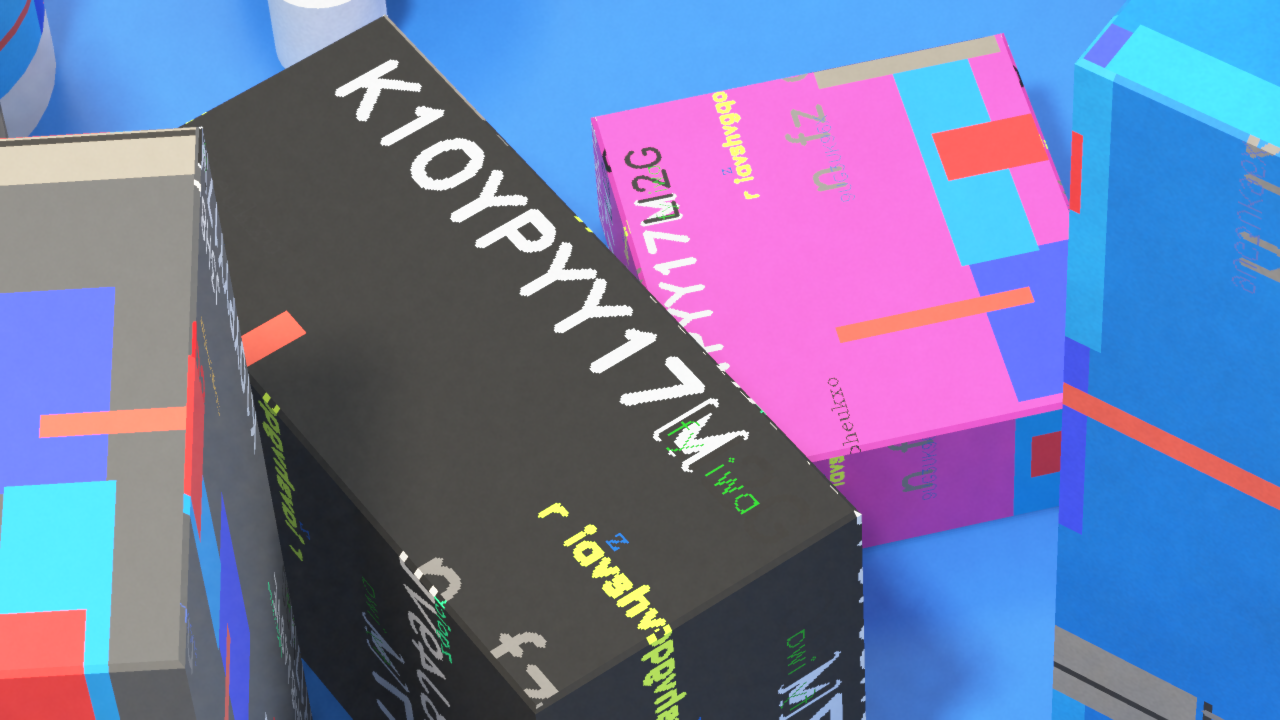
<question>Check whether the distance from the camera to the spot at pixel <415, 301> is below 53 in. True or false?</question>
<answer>true</answer>
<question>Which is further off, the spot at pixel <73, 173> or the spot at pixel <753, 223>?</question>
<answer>Probably the spot at pixel <753, 223>.</answer>
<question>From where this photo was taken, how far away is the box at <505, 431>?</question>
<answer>Its depth is about 28 in.</answer>
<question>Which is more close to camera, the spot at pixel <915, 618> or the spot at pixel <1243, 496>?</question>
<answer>It's the spot at pixel <1243, 496>.</answer>
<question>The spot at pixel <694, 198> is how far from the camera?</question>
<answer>Its depth is about 32 in.</answer>
